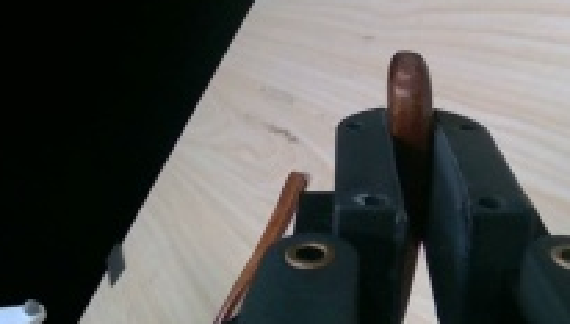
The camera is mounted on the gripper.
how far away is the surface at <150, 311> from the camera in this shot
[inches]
18.7
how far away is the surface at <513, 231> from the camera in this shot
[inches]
2.8
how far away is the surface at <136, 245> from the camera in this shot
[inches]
21.8
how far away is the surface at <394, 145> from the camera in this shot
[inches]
3.9
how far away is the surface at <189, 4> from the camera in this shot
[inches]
45.7
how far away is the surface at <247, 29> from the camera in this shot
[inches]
22.1
